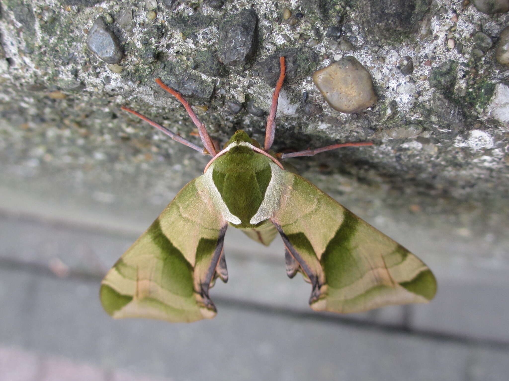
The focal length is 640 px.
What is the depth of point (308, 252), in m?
0.133
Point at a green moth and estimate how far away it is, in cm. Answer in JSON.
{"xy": [260, 214], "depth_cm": 12.8}
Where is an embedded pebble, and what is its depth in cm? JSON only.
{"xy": [346, 86], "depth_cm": 12.0}
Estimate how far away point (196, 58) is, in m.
0.123
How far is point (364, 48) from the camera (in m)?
0.119
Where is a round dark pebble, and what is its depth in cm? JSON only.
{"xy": [104, 43], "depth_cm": 12.2}
